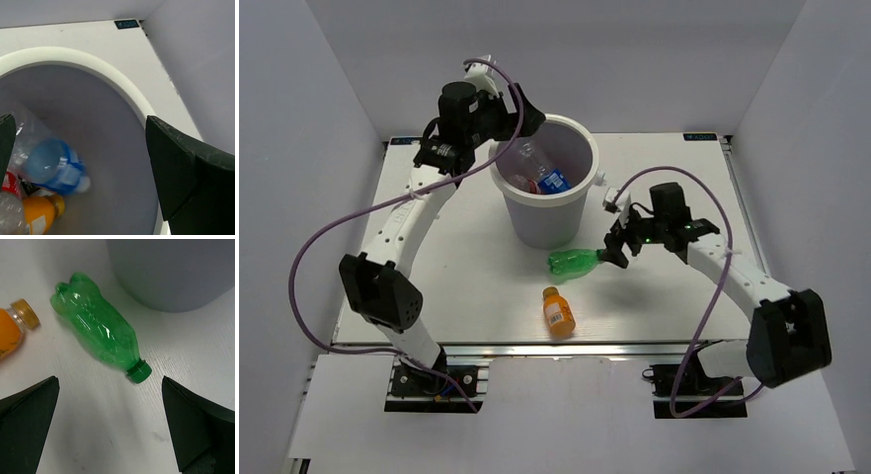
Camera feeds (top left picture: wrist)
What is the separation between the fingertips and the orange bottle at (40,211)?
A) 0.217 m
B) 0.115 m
A
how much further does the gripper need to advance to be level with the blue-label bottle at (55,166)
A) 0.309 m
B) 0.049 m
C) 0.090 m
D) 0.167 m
B
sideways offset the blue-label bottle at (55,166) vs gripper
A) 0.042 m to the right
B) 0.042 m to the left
B
